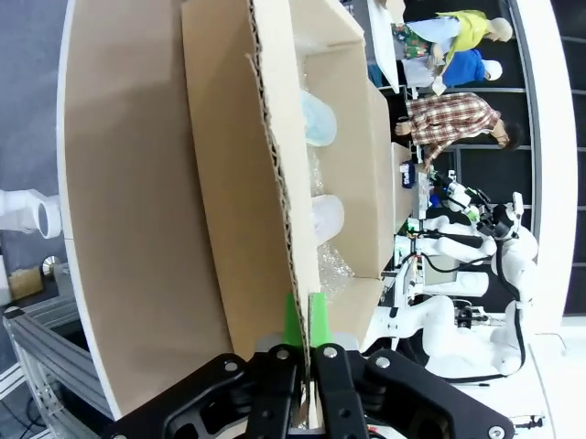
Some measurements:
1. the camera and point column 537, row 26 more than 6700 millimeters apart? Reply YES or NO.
NO
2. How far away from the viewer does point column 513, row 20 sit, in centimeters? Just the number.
326.9
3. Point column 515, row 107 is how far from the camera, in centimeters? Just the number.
358.3
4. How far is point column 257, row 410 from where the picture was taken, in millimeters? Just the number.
81
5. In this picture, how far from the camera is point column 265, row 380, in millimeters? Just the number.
93
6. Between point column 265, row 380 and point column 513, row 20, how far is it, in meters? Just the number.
5.317
